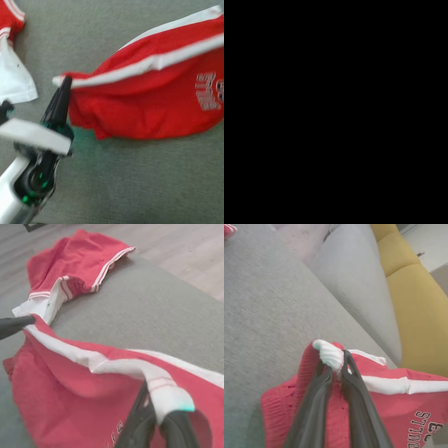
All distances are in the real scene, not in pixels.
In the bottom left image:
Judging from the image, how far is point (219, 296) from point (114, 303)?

Approximately 0.687 meters.

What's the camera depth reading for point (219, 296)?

Around 0.883 meters.

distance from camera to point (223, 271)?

Depth: 0.995 meters.

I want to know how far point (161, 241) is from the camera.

It's 1.394 meters away.

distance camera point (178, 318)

0.337 meters, roughly.

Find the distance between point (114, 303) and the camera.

Depth: 0.414 meters.

